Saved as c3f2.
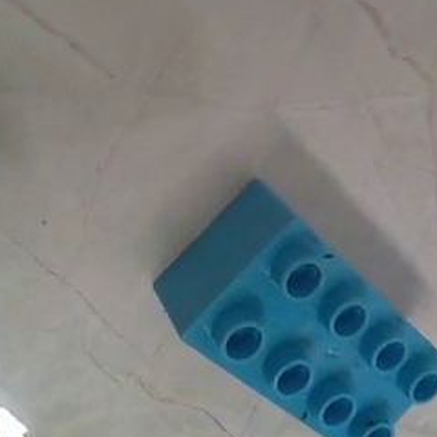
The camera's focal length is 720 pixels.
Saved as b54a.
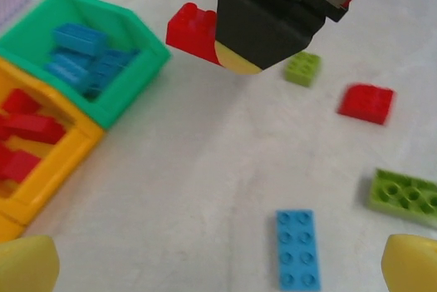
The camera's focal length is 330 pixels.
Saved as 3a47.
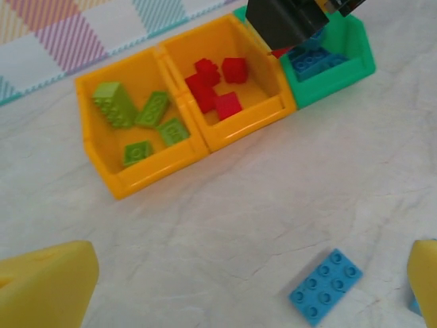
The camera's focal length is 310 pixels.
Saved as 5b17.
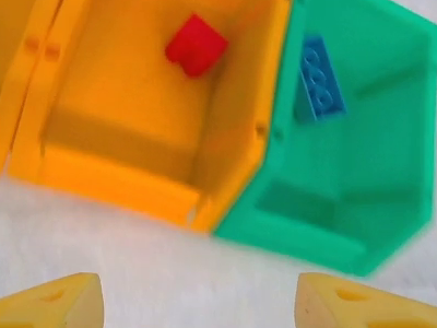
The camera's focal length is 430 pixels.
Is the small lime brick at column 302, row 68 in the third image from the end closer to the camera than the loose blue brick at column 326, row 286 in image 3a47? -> nope
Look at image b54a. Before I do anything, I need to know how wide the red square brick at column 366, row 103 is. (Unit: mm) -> 46mm
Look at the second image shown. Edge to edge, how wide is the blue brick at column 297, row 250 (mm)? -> 32mm
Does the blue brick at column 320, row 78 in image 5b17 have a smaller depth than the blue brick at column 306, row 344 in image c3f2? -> nope
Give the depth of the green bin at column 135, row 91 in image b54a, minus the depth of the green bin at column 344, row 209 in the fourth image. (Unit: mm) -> 50mm
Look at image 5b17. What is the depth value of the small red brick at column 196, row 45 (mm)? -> 282mm
